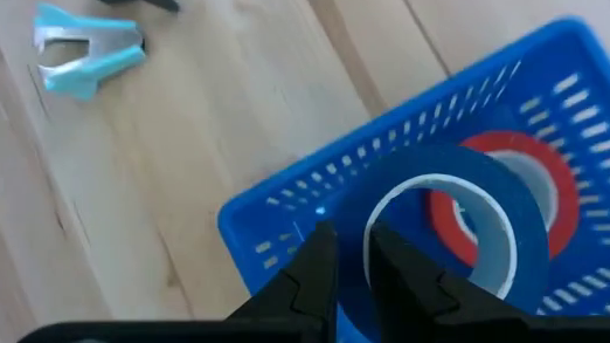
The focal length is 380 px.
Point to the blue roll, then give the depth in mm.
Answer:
(465,232), 152 mm

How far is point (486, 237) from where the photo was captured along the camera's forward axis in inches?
4.72

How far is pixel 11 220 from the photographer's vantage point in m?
0.232

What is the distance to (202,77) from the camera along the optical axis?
0.216 meters

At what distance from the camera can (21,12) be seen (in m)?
0.240

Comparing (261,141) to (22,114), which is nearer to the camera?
(261,141)

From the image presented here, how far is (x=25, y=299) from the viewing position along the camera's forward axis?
8.92 inches

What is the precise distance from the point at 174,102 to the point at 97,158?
0.185 ft

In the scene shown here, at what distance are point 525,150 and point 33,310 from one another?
27.4 cm

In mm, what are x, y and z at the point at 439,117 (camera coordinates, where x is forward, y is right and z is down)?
(160, 58, -23)

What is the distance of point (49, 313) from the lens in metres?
0.223

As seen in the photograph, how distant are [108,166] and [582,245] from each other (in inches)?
9.73

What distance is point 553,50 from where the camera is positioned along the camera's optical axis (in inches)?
5.05

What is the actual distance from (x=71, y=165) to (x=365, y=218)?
7.74 inches

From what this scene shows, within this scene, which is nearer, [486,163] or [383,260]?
[383,260]

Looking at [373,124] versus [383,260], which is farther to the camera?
[373,124]

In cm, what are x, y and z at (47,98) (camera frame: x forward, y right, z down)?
(23.3, -15.3, -4.3)

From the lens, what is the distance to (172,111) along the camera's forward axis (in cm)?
21.8
